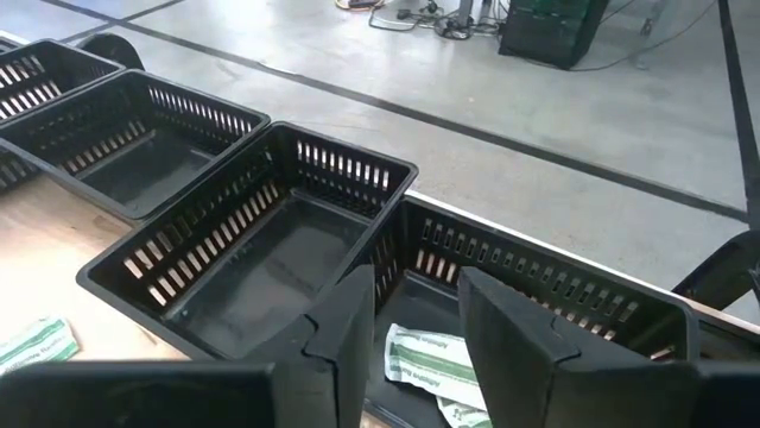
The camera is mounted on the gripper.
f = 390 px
TCP line-up move for the green-striped packet at (45, 342) (centimetres): 20 left, 9 down
fingertip plane to the green-striped packet at (45, 342) (centimetres): 8
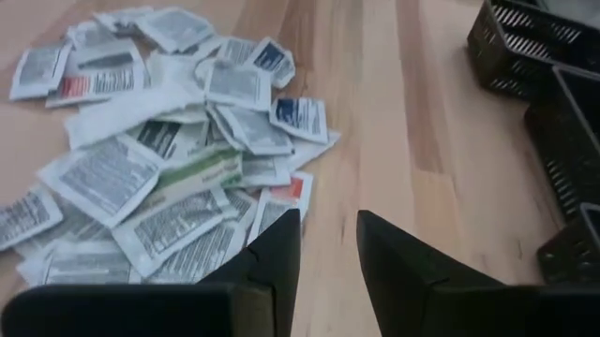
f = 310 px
TCP line-up move for the black basket at (523, 40) (centimetres): 26 right, 7 up
fingertip plane to the black basket at (523, 40) (centimetres): 31
